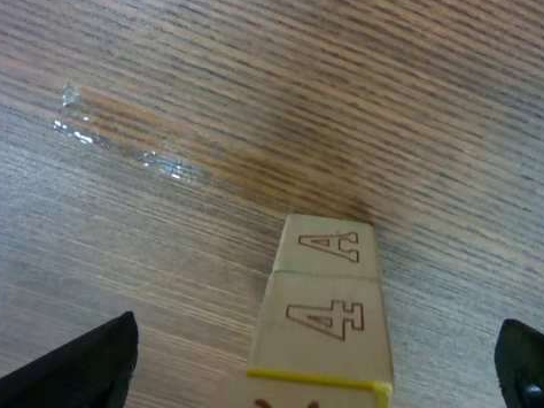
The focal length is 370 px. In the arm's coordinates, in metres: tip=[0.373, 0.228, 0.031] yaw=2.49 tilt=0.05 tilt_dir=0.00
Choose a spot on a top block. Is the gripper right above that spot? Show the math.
Top block: pixel (326, 245)
Spot straight below the gripper: (321, 248)
Gap right in the image ≈ 0.002 m
Gap up in the image ≈ 0.013 m
Image right, in the arm's axes = (cos(yaw), sin(yaw)) = (cos(2.49), sin(2.49)) = (-0.795, 0.606)
Image up, in the arm's axes = (-sin(yaw), cos(yaw)) = (-0.606, -0.795)
Move = gap right × image right + gap up × image up = 0.002 × (-0.795, 0.606) + 0.013 × (-0.606, -0.795) = (-0.009, -0.009) m
New position = tip + move = (0.373, 0.228) + (-0.009, -0.009) = (0.364, 0.219) m
Length of the move = √((-0.009)² + (-0.009)²) = 0.013 m
Lined up (within 0.02 m)? 0.013 < 0.02, so yes
